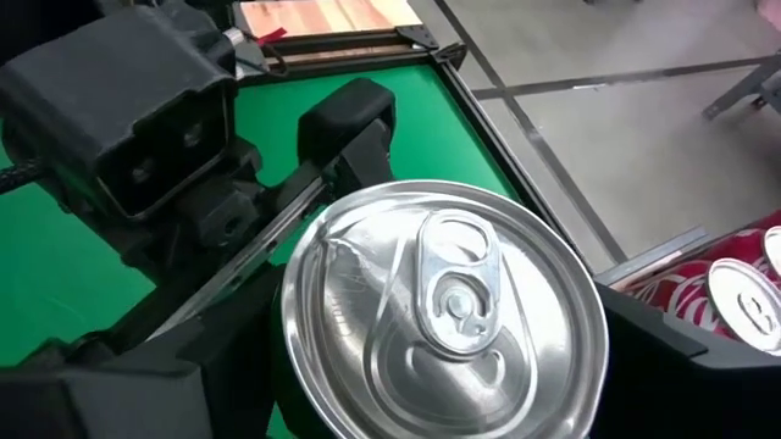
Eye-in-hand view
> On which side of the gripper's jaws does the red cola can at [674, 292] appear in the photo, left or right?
Right.
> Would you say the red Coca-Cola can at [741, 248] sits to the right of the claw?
Yes.
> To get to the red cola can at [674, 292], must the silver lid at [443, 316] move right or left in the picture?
Right.
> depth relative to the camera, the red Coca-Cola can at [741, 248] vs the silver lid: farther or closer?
Farther.
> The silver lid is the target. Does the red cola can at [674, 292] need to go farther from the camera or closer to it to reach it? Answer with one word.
Closer.
